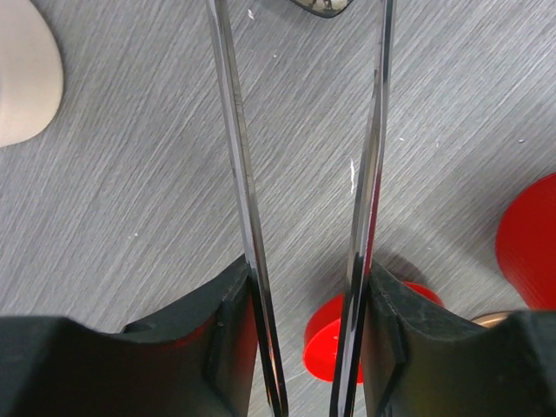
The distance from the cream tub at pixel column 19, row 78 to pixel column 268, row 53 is 14.7 centimeters.
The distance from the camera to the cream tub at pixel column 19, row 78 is 23.2 centimeters.
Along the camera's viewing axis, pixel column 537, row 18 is 20.9 centimeters out.
